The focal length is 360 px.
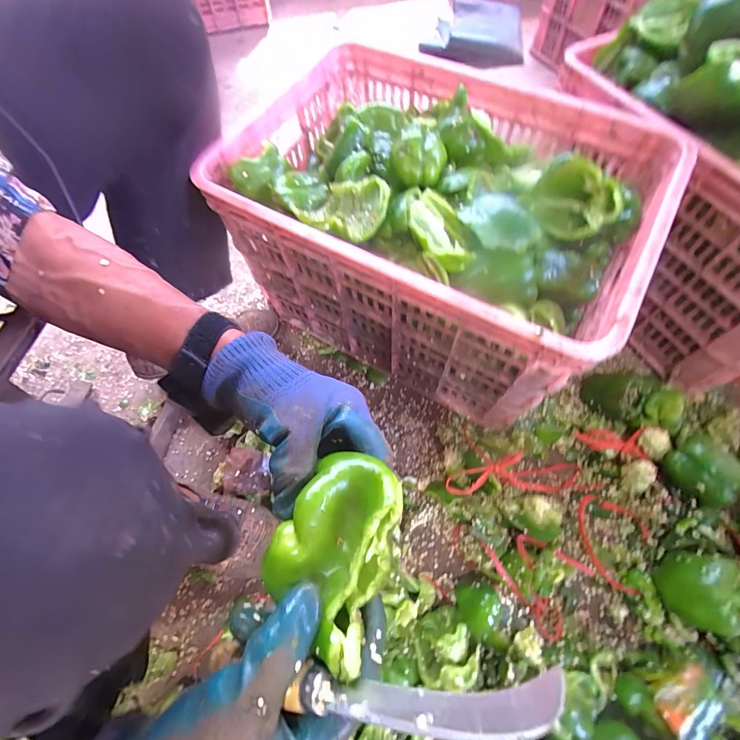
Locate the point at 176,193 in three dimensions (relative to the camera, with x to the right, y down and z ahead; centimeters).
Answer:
(-23.6, -21.5, 44.1)

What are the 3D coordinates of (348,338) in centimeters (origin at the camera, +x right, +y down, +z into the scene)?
(-3.5, -5.2, 59.8)

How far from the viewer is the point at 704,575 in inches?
16.57

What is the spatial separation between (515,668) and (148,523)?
465 mm

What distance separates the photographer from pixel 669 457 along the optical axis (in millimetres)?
496

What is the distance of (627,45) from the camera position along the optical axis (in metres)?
0.538

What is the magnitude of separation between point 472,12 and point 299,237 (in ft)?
3.664

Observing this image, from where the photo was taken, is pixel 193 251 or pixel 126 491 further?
pixel 193 251

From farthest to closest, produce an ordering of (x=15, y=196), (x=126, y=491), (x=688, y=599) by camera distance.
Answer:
(x=688, y=599), (x=15, y=196), (x=126, y=491)

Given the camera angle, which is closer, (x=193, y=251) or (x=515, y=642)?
(x=515, y=642)

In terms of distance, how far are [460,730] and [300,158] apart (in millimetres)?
677

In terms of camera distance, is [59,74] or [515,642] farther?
[515,642]

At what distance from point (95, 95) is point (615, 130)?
0.603 metres

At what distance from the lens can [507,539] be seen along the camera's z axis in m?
0.498

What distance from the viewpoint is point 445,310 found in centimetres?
38.1

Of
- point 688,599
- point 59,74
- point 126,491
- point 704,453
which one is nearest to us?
point 126,491

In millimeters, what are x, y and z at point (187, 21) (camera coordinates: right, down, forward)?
(-175, -336, 349)

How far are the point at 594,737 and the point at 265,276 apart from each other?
71.0 centimetres

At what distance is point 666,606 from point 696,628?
4.8 cm

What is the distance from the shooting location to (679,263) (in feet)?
1.710

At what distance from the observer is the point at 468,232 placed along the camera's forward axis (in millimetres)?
402

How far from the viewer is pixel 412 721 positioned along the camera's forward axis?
150 mm

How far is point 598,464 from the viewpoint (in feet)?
1.797
